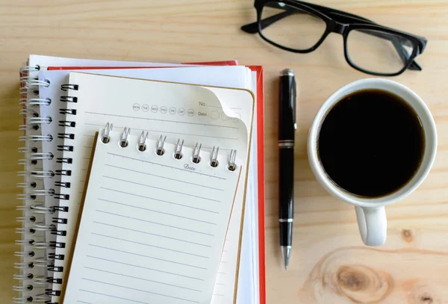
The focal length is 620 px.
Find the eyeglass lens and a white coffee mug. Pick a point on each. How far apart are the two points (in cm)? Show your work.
Eyeglass lens: at (378, 51), depth ≈ 46.1 cm
White coffee mug: at (373, 205), depth ≈ 40.0 cm
Difference in the image plane ≈ 11.1 cm
Depth difference = 46.1 - 40.0 = 6.1 cm
Total distance = sqrt(difference in the image plane^2 + depth difference^2) = sqrt(11.1^2 + 6.1^2) = 12.7 cm
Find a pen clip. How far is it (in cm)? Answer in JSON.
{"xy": [293, 101], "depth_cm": 45.0}
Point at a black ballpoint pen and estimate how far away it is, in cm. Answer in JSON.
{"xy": [286, 160], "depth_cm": 44.8}
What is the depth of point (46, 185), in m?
0.427
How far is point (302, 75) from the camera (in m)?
0.459
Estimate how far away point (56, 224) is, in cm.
42.4
